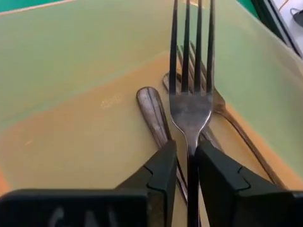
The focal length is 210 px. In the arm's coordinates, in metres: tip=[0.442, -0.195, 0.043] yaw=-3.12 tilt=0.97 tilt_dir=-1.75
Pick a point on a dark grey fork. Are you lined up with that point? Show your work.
Dark grey fork: at (190, 95)
Spot straight below the gripper: (186, 149)
Offset right in the image ≈ -0.004 m
Offset up in the image ≈ 0.023 m
Image right, in the arm's axes = (cos(yaw), sin(yaw)) = (cos(-3.12), sin(-3.12)) = (-1.000, -0.022)
Image up, in the arm's axes = (-sin(yaw), cos(yaw)) = (0.022, -1.000)
Move = offset right × image right + offset up × image up = -0.004 × (-1.000, -0.022) + 0.023 × (0.022, -1.000) = (0.005, -0.023) m
Goal = tip + move = (0.442, -0.195) + (0.005, -0.023) = (0.447, -0.218) m
Distance to move = √(0.005² + (-0.023)²) = 0.024 m
Lined up (within 0.02 m)? 0.024 ≥ 0.02, so no
